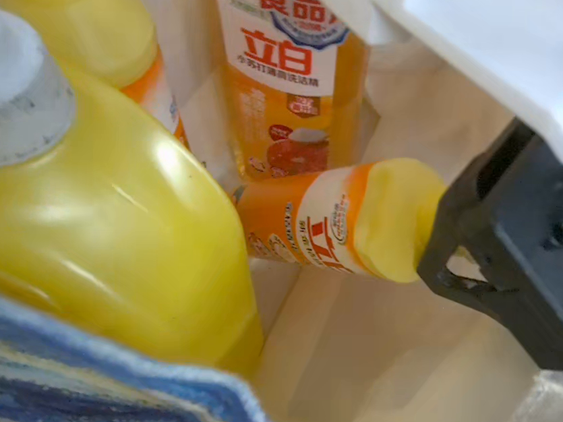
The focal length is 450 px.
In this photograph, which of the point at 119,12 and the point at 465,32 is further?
the point at 119,12

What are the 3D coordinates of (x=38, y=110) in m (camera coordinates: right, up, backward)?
(-0.051, 0.020, -0.122)

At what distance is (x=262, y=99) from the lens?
278 mm

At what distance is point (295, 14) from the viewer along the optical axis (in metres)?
0.229

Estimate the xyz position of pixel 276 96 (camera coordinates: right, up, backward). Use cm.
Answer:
(0.1, 5.8, -27.1)

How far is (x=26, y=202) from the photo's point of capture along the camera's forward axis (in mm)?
129

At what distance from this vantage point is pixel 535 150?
9.0cm

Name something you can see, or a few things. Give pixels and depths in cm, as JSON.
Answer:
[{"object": "big yellow pump bottle", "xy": [63, 212], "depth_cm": 13.3}, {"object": "amber bottle", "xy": [284, 56], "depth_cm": 24.9}]

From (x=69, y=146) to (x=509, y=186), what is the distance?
0.107 m

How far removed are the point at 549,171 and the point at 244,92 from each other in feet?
0.702

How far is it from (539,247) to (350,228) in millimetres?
108

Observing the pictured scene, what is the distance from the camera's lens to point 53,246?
0.437ft

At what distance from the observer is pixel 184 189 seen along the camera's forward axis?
15.3cm

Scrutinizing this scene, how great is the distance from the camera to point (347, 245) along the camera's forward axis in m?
0.193

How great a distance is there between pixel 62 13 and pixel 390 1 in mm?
117

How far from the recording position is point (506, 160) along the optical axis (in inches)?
4.23
